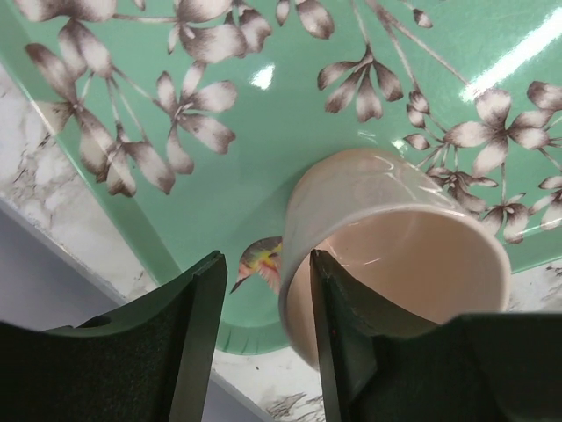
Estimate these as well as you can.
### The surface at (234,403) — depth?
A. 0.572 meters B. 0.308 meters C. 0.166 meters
B

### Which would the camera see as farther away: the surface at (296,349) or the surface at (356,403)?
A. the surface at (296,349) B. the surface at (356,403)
A

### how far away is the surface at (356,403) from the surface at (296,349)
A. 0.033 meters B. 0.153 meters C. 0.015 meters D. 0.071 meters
D

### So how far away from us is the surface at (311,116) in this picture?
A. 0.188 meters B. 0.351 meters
A

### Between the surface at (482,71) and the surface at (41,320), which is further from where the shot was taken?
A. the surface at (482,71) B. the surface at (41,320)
B

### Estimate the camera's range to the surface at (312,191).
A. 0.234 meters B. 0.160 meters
B

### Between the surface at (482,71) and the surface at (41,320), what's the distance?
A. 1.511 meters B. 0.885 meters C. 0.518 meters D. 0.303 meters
D

